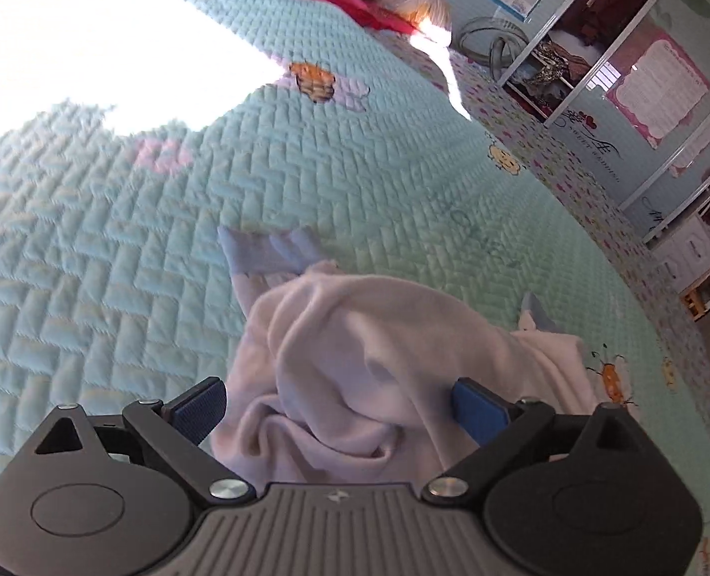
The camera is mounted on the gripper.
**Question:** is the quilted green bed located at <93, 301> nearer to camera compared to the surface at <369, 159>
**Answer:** Yes

